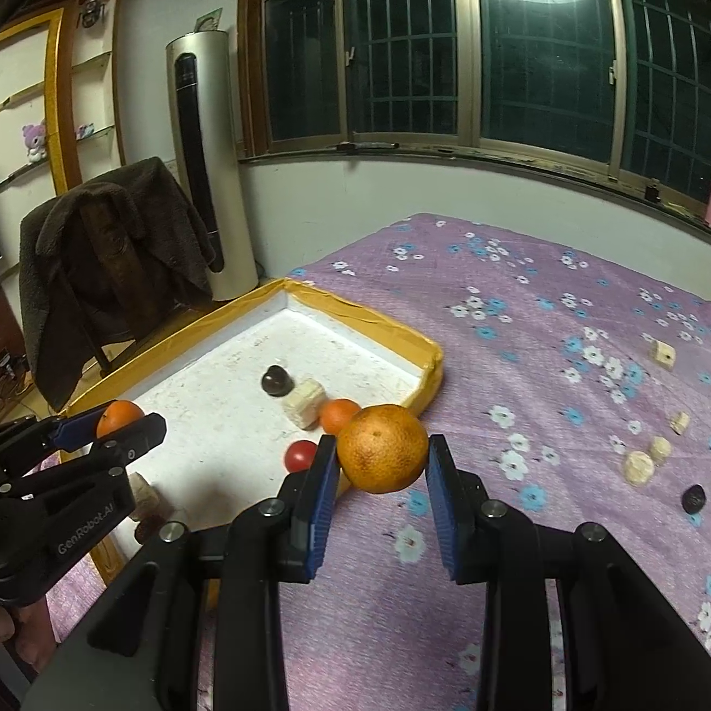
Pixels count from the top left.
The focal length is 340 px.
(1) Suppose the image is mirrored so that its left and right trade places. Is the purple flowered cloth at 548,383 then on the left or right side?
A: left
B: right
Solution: A
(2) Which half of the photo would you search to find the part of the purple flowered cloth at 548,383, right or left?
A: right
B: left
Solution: A
